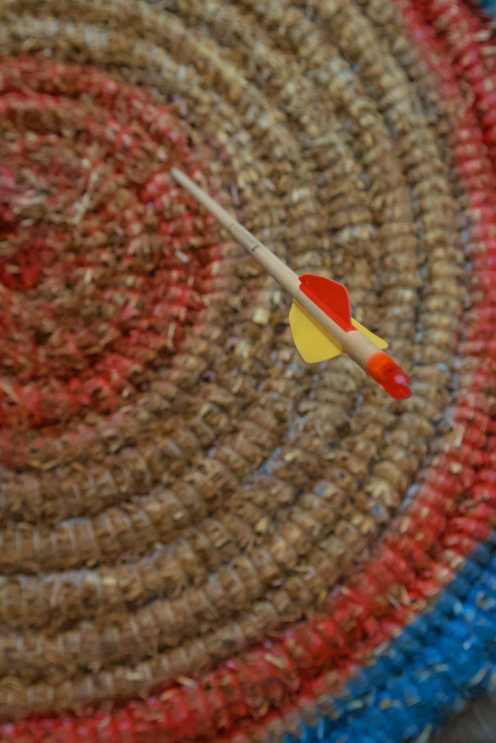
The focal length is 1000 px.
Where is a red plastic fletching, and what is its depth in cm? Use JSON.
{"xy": [329, 298], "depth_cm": 46.0}
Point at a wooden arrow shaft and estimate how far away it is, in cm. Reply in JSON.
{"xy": [281, 275], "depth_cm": 46.6}
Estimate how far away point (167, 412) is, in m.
0.520
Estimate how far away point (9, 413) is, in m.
0.518
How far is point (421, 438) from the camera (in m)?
0.511
